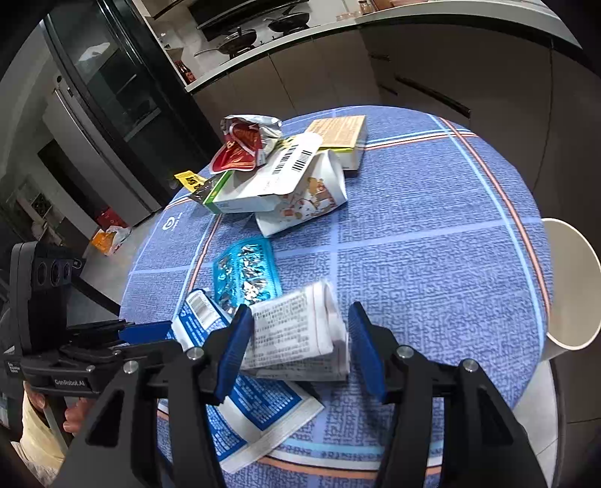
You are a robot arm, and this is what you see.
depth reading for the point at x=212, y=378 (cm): 7
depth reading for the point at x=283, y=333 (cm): 11
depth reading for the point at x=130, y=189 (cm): 166
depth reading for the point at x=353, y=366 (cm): 13
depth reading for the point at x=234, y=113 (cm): 142
